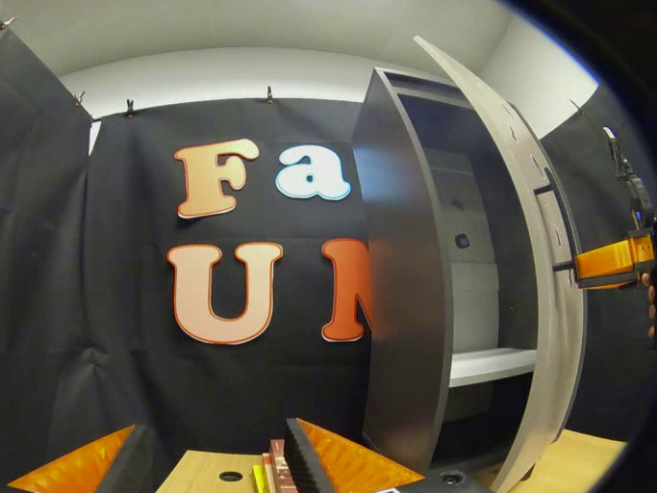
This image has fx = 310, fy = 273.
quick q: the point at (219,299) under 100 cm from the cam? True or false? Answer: True.
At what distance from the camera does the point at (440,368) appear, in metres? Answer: 0.399
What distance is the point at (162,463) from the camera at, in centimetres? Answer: 64.1
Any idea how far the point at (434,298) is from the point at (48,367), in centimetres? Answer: 85.1
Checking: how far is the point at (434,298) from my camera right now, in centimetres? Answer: 45.2
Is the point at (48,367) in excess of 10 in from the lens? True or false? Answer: True.
